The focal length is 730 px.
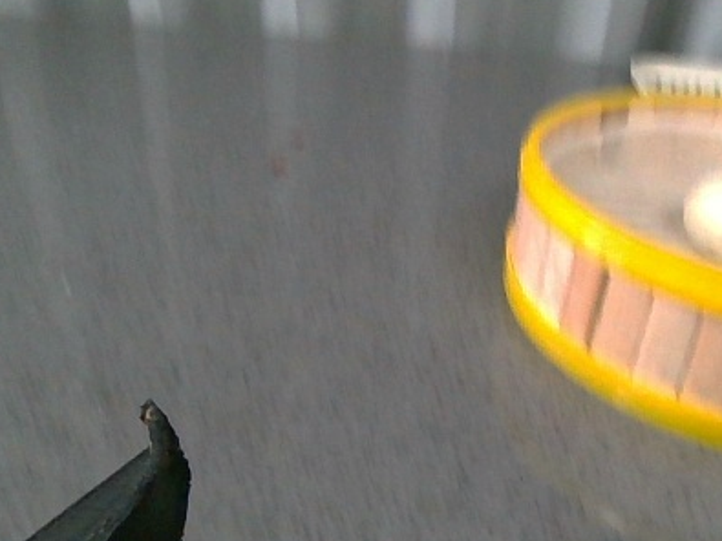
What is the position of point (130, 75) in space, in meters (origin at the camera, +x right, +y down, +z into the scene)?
(-0.194, -0.164, 0.642)

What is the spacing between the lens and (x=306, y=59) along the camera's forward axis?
0.707 meters

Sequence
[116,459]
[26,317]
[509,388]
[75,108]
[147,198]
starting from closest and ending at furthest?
1. [116,459]
2. [509,388]
3. [26,317]
4. [147,198]
5. [75,108]

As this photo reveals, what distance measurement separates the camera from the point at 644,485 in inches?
9.23

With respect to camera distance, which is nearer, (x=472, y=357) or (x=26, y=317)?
(x=472, y=357)

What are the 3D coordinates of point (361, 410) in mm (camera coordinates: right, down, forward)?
(0, 51, 265)

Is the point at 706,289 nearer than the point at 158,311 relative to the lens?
Yes

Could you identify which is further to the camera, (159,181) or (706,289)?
(159,181)

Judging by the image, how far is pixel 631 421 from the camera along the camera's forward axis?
26.1cm

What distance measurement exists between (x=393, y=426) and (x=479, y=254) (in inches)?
5.36

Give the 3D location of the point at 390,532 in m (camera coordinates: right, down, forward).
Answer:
(0.009, 0.079, 0.217)

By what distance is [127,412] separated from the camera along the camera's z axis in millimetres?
264

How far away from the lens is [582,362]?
0.904 feet

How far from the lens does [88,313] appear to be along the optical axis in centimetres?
31.8

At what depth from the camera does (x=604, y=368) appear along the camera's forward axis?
268mm

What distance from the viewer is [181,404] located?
26.8 centimetres

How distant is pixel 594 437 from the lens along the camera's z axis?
25.4 centimetres

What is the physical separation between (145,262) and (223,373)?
0.327 feet

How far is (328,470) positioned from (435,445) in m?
0.039

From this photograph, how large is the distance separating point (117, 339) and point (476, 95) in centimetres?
41.1

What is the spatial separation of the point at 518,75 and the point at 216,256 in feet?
1.388

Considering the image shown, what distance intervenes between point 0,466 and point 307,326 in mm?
124

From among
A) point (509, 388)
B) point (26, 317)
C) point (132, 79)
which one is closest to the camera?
point (509, 388)
